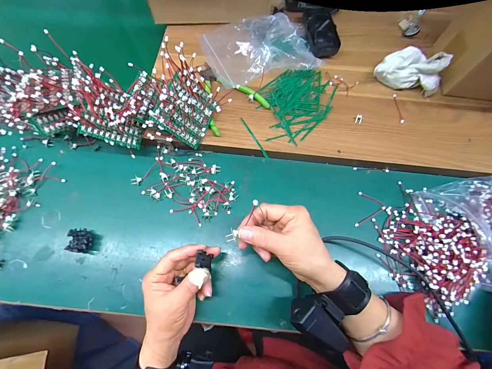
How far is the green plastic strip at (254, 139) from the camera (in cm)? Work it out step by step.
Endpoints: (241, 117), (267, 158)
Physical size ~ 7.9 cm
Apparent size = sqrt((267 - 241)**2 + (158 - 117)**2) = 49 px
Focal length ~ 240 px
Depth = focal length * physical size / apparent size = 240 * 7.9 / 49 = 38.7 cm
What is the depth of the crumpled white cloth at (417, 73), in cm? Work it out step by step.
Endpoints: (375, 67), (440, 83)
Physical size ~ 11.3 cm
Apparent size = sqrt((440 - 375)**2 + (83 - 67)**2) = 67 px
Depth = focal length * physical size / apparent size = 240 * 11.3 / 67 = 40.5 cm
